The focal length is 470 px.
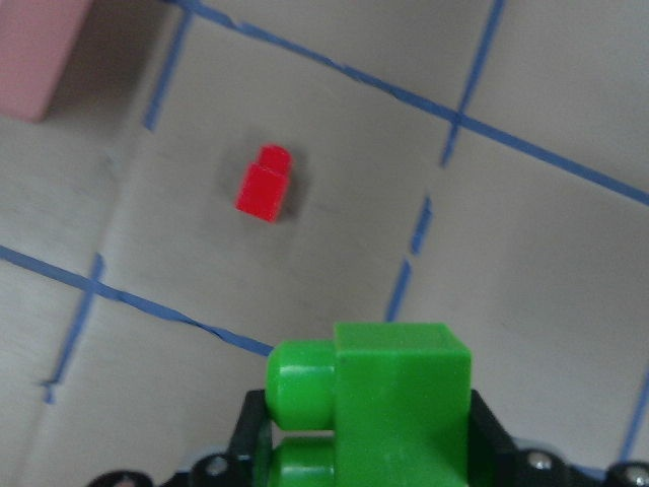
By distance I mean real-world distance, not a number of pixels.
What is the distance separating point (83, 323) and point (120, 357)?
0.042 metres

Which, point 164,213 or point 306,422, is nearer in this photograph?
point 306,422

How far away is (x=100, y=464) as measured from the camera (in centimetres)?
39.5

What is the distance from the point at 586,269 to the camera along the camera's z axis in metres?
0.406

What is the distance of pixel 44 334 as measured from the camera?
0.395 m

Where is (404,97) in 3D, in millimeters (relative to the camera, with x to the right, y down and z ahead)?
(66, -125, 405)

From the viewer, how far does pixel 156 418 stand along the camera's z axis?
396 millimetres

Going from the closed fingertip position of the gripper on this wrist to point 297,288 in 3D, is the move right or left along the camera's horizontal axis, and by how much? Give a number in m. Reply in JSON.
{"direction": "left", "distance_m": 0.036}

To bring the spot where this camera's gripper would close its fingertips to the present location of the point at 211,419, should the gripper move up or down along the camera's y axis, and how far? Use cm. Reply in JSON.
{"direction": "down", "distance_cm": 9.1}

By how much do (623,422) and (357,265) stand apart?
0.267 meters

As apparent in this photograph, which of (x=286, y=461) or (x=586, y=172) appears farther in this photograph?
(x=586, y=172)

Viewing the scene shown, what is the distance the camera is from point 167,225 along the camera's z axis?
1.307 ft

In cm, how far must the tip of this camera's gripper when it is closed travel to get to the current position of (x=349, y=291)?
24.1

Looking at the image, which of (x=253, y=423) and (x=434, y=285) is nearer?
(x=253, y=423)

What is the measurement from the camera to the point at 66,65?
0.397 m

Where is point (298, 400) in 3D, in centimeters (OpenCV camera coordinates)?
(-0.8, 4.7, 14.1)

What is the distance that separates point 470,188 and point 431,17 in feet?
0.494

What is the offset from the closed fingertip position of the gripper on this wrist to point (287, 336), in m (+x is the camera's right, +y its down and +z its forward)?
(-0.045, 0.021, 0.239)

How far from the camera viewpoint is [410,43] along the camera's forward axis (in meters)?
0.405

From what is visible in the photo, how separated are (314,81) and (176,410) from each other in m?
0.302

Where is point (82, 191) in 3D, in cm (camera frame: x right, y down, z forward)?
(-20.6, -4.4, 39.7)

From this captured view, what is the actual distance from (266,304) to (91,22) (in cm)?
28.0

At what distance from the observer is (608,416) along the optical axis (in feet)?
1.325

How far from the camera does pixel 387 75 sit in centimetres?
40.4
